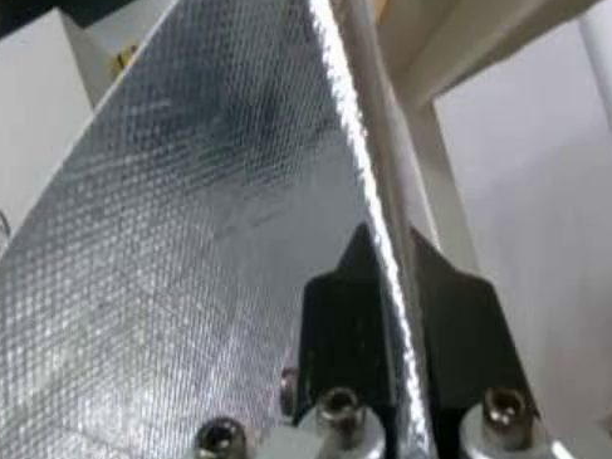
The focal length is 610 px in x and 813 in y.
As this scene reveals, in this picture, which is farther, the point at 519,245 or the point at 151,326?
the point at 519,245

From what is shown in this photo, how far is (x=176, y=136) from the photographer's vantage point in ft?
0.53

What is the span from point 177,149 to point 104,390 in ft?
0.17

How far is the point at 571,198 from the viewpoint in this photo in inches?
52.59

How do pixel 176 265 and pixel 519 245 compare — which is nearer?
pixel 176 265

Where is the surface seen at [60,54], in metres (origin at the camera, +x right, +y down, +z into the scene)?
(-1.276, -0.680, 3.259)

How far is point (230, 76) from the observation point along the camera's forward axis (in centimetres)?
15.8

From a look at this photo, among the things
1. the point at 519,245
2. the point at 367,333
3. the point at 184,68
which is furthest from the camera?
the point at 519,245

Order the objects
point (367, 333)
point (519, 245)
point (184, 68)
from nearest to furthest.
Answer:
point (367, 333) → point (184, 68) → point (519, 245)

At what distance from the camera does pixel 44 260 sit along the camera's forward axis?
164 millimetres

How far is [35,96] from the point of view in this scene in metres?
3.23

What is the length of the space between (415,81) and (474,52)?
20.1 centimetres

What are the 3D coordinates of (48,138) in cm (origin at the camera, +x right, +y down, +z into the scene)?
(-131.7, -34.4, 319.9)

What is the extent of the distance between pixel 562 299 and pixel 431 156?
25.39 inches

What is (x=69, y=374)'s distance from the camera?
0.17 metres

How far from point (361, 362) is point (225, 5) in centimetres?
8.3

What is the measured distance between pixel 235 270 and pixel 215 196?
0.02 m

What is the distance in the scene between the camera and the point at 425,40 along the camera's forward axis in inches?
24.27

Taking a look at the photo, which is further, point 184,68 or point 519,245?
point 519,245

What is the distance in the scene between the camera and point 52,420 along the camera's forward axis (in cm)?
16.4

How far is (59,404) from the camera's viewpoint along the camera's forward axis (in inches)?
6.49

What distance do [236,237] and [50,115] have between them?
10.958ft

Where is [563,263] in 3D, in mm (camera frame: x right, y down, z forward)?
(574, 58, 1337)
